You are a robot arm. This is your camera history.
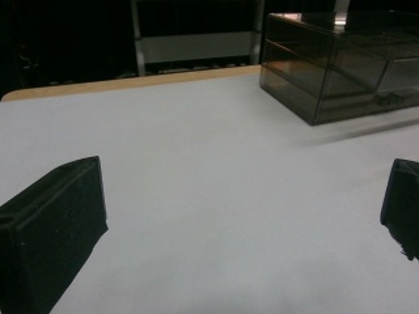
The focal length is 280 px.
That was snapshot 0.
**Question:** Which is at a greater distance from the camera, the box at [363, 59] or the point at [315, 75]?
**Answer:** The point at [315, 75].

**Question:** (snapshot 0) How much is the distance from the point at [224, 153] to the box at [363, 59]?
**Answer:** ~163 mm.

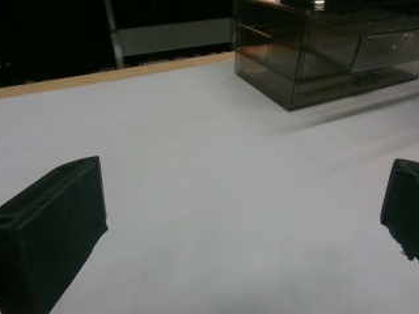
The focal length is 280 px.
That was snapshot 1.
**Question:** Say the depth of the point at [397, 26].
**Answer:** ~318 mm.

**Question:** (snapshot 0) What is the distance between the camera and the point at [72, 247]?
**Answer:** ~72 mm.

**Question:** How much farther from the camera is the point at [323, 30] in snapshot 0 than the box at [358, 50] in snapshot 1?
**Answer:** 55 mm.

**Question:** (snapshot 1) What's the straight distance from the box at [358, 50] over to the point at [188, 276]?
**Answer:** ~221 mm.

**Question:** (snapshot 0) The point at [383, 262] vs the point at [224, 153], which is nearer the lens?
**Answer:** The point at [383, 262].

